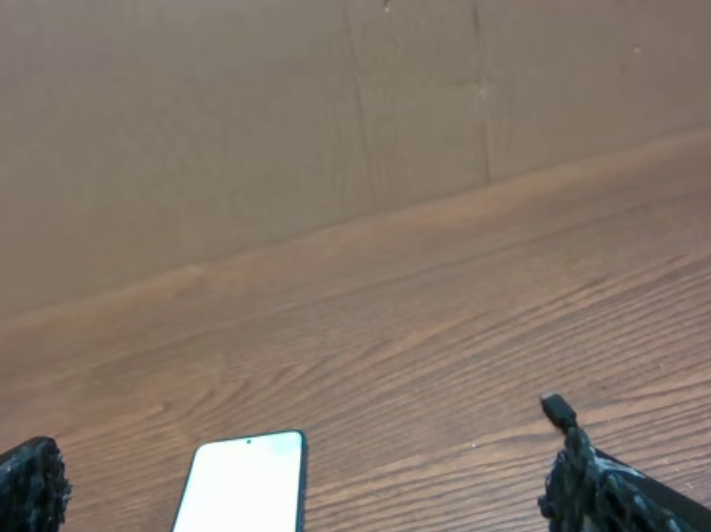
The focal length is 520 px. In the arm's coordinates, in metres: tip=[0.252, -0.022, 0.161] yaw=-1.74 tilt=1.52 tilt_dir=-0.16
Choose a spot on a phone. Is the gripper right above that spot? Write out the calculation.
Phone: at (239, 521)
Going straight down, the gripper lands: below the picture
Gap right in the picture: about -0.077 m
Gap up in the picture: about 0.119 m
Picture right, in the arm's axes = (cos(yaw), sin(yaw)) = (cos(-1.74), sin(-1.74)) = (-0.168, -0.986)
Picture up, in the arm's axes = (-sin(yaw), cos(yaw)) = (0.986, -0.168)
Move = gap right * picture right + gap up * picture up = -0.077 * (-0.168, -0.986) + 0.119 * (0.986, -0.168) = (0.130, 0.056) m
Goal = tip + move = (0.252, -0.022) + (0.130, 0.056) = (0.382, 0.034) m
Distance to move = sqrt(0.130^2 + 0.056^2) = 0.142 m
Lined up (within 0.02 m)? 0.142 >= 0.02, so no
